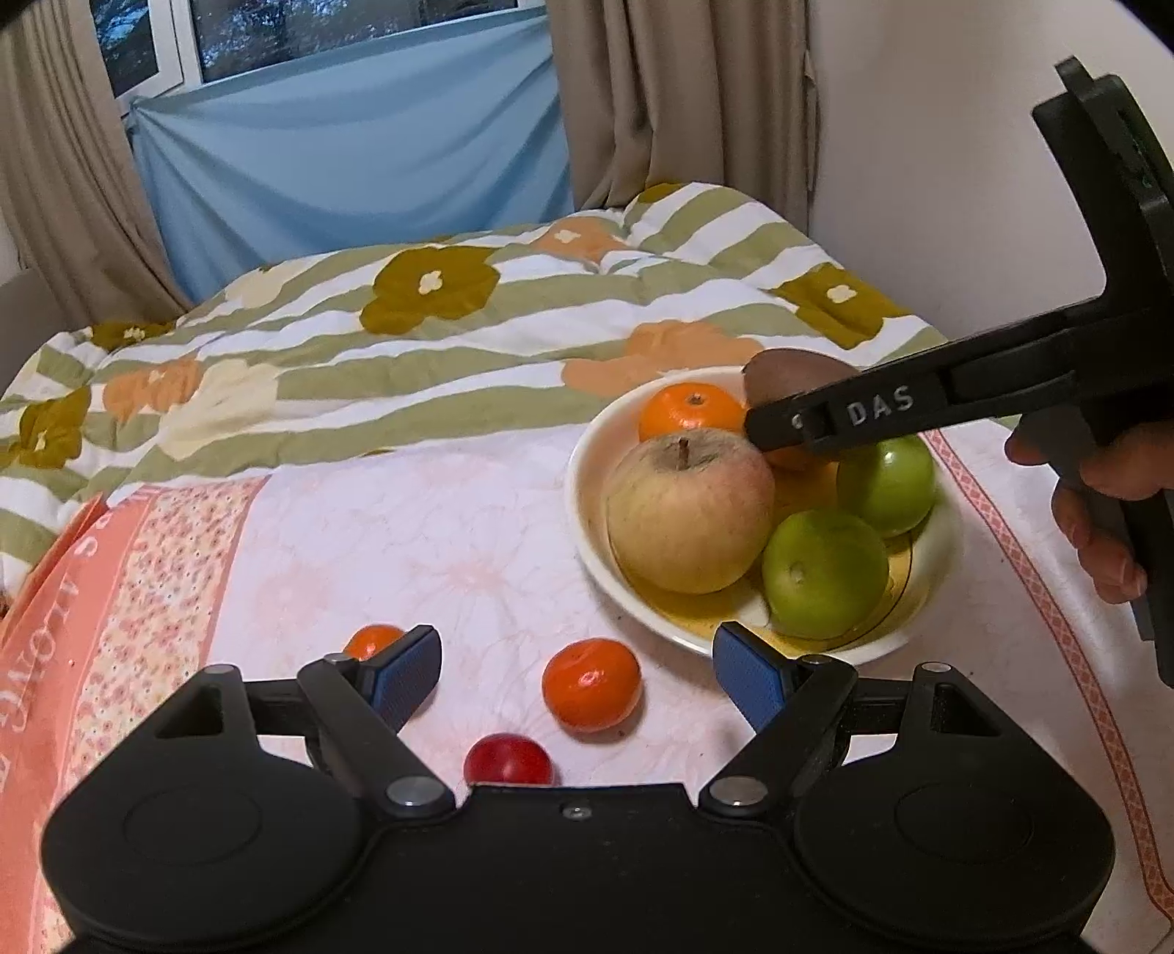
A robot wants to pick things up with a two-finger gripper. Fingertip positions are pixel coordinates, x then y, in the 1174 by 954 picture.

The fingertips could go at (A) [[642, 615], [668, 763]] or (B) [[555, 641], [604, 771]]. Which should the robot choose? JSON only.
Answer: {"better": "B", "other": "slips"}

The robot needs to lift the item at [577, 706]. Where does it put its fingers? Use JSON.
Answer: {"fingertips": [[555, 637], [643, 759]]}

